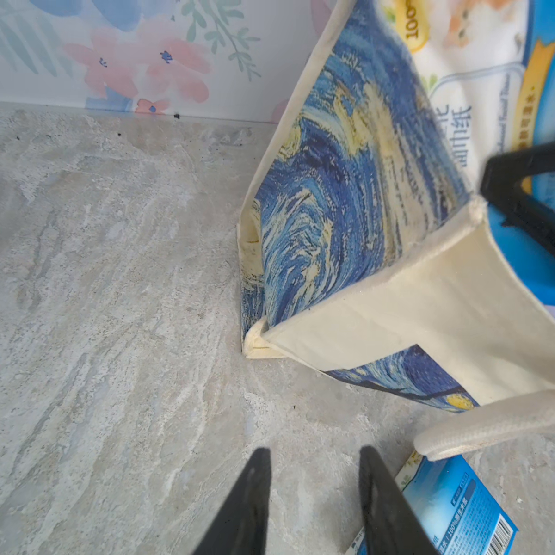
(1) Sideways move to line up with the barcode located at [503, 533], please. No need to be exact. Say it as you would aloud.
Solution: Right: seventeen centimetres
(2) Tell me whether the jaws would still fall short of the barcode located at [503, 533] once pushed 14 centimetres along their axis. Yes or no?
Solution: No
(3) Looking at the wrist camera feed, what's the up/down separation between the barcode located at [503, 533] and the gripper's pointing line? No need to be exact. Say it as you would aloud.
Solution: Down: twenty-three centimetres
